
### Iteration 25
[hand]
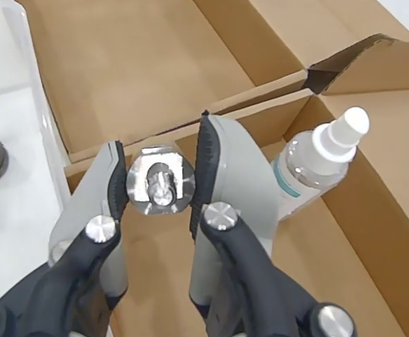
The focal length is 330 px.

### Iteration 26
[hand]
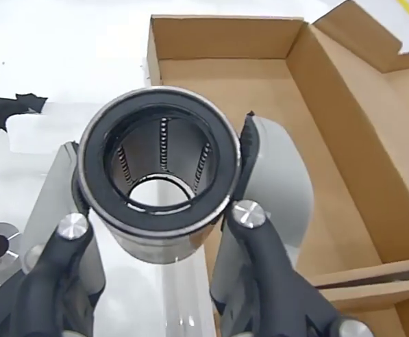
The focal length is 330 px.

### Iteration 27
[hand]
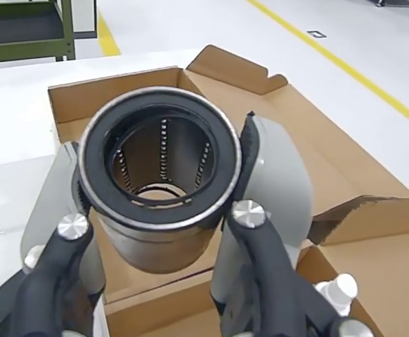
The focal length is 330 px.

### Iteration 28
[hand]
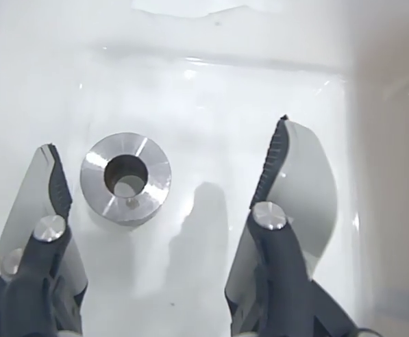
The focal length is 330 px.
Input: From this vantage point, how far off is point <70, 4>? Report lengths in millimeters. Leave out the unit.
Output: 157
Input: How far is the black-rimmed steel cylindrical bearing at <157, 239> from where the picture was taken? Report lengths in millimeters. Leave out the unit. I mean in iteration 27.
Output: 100
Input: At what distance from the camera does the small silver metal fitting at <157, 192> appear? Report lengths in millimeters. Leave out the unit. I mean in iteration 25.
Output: 111
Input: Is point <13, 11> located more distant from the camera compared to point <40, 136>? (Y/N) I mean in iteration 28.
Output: N.
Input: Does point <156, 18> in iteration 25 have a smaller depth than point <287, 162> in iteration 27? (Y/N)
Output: N.
